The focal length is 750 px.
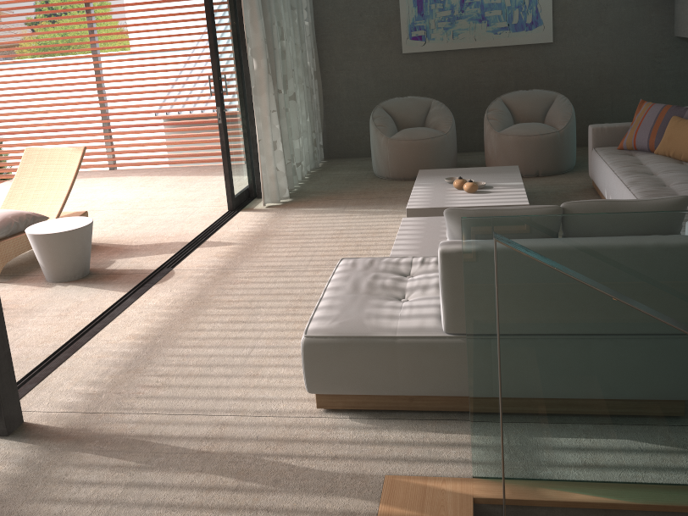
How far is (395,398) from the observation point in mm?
3263

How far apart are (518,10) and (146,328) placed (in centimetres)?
598

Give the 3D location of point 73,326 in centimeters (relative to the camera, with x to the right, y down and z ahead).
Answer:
(-165, 41, 459)

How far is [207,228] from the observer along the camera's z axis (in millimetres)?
6504

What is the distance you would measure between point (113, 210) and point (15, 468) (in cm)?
476

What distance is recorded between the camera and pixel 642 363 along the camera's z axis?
257 centimetres

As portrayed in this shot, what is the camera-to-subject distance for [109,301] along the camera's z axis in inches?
196

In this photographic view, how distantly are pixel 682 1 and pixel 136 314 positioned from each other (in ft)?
21.5

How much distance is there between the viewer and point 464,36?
8.53 meters

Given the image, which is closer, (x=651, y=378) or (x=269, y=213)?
(x=651, y=378)

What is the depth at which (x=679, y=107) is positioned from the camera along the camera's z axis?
602cm

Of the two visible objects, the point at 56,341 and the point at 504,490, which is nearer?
the point at 504,490

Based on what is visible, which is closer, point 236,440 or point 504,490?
point 504,490

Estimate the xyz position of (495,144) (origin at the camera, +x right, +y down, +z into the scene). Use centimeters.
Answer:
(152, -115, 750)

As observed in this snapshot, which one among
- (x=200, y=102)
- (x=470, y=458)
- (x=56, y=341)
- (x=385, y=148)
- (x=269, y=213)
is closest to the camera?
(x=470, y=458)

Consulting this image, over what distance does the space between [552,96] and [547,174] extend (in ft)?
3.15

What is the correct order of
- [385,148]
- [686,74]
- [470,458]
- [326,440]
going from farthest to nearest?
[686,74]
[385,148]
[326,440]
[470,458]

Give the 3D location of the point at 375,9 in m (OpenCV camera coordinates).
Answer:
(0.38, -2.93, 8.63)

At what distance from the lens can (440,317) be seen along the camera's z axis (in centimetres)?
325

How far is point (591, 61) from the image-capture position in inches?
332

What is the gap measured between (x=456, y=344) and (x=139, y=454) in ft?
4.49

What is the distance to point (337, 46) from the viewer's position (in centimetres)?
883

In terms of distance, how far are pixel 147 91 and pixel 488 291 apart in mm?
7863
